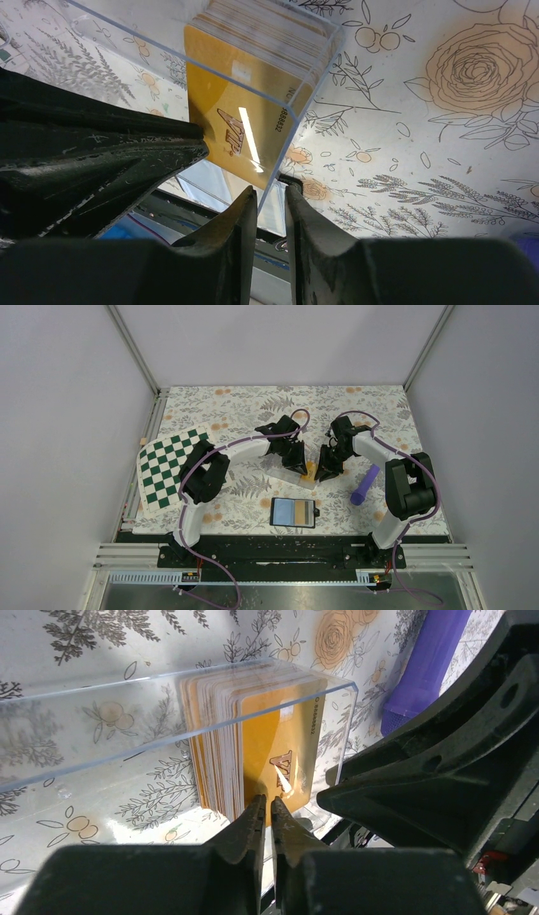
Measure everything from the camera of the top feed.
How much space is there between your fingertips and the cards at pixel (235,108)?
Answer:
Roughly 50 mm.
